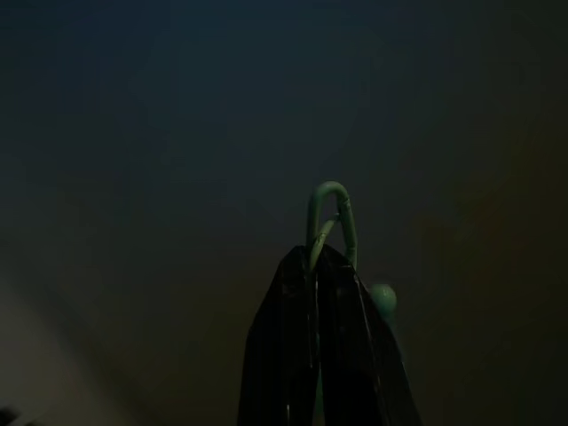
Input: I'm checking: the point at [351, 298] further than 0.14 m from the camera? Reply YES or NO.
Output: NO.
